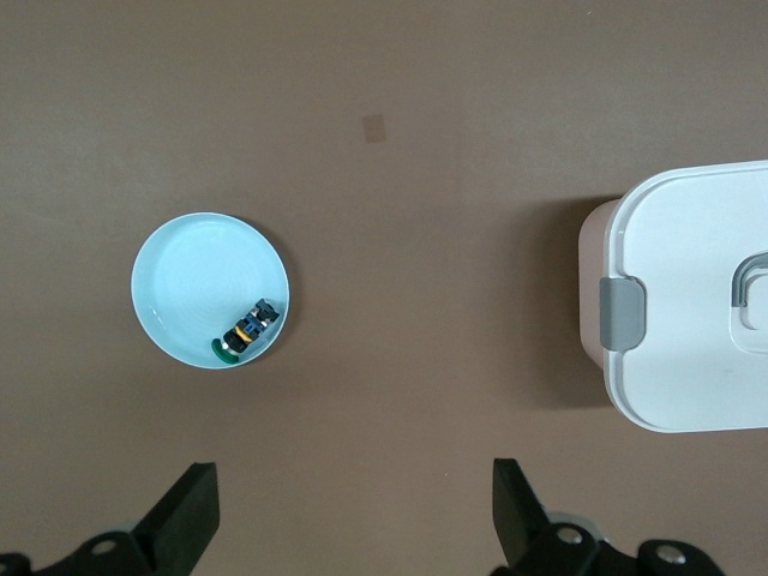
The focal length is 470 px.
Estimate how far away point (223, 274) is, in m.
0.555
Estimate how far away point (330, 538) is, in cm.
60.9
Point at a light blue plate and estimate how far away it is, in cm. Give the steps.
Location: (204, 267)
Edge pixels: (153, 233), (267, 347)
Apparent size = √((267 - 153)² + (347 - 233)²) = 161 px
Real size ≈ 18.8 cm
Depth = focal length × real size / apparent size = 470 × 18.8 / 161 = 54.9 cm
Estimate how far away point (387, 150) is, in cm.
53.0
